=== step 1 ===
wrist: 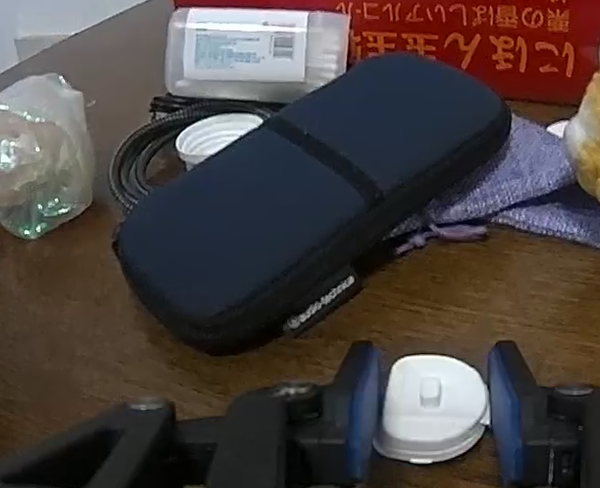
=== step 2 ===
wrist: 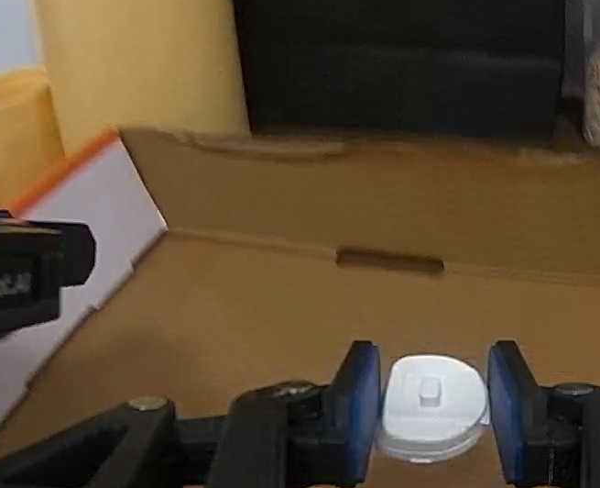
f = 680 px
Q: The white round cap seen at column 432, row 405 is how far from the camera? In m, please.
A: It's about 0.125 m away.
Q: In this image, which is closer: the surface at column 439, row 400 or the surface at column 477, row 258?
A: It's the surface at column 439, row 400.
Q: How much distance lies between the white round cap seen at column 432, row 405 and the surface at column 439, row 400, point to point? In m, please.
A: Around 0.002 m, point to point.
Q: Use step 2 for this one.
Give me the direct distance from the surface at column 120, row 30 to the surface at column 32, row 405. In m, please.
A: Roughly 0.226 m.
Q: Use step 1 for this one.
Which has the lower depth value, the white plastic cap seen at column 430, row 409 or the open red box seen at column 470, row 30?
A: The white plastic cap, it seems.
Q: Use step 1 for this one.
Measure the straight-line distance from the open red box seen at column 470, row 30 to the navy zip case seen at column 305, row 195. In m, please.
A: ~0.153 m
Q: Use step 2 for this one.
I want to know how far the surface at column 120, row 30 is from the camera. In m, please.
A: Maybe 0.396 m.
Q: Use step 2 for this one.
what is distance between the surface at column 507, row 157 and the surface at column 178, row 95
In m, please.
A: Around 0.220 m, point to point.
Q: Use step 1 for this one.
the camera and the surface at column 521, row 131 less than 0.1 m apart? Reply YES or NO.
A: NO.
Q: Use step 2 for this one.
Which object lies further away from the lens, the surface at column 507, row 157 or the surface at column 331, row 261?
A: The surface at column 331, row 261 is further.
